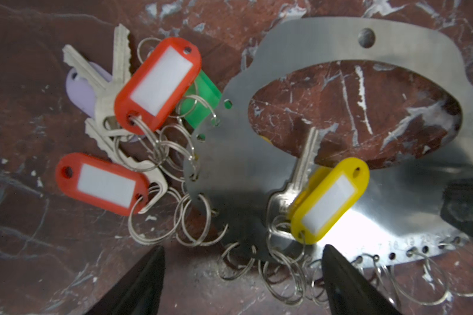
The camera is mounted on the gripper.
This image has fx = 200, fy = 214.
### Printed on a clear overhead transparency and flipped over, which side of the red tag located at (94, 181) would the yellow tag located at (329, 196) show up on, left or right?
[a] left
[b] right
[a] left

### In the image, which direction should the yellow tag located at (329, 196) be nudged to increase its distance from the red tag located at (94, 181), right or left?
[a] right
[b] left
[a] right

